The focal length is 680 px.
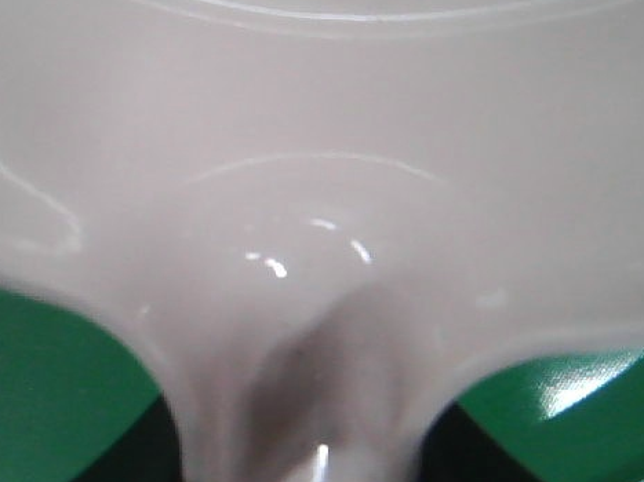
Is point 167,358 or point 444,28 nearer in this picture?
point 444,28

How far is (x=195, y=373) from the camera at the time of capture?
115mm

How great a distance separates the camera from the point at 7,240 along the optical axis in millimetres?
135

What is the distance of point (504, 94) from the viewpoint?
116mm

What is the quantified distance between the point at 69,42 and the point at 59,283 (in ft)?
0.180

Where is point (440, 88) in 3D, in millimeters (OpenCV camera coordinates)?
(20, -26, 117)

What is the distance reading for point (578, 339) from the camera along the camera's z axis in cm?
15.2

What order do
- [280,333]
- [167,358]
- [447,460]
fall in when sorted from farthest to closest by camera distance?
[167,358]
[280,333]
[447,460]

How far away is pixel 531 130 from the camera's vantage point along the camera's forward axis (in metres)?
0.116

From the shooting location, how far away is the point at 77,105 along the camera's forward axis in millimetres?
113

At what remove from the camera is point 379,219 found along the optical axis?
117 millimetres

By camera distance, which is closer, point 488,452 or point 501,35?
point 488,452

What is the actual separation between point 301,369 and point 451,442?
27 mm

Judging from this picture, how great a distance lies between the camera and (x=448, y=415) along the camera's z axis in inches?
3.87

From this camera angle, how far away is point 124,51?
0.379 feet

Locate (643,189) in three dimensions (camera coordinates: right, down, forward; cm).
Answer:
(5.2, -0.8, 11.3)

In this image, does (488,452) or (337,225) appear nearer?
(488,452)

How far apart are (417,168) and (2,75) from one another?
71 millimetres

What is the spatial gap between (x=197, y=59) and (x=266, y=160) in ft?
0.070

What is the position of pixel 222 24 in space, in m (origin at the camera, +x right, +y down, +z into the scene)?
(-0.017, -0.038, 0.117)

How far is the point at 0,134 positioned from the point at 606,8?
101 millimetres

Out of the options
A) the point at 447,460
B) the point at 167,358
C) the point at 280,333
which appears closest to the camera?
the point at 447,460

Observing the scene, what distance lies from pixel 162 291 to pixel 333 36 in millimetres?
53
